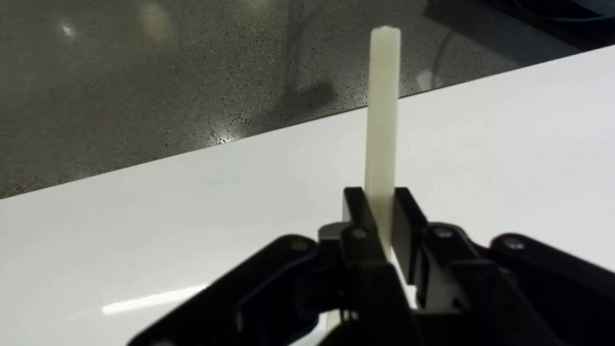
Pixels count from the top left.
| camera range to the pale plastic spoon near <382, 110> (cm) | 16.0 |
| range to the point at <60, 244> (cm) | 35.6 |
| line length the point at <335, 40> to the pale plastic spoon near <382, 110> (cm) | 110.9 |
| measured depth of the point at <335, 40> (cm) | 120.8 |
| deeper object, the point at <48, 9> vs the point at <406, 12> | point at <48, 9> |
